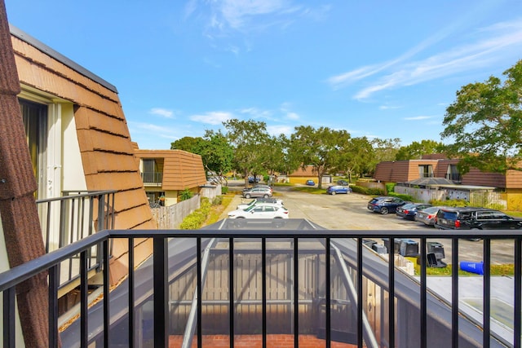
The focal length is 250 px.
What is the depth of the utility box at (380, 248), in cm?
393.6
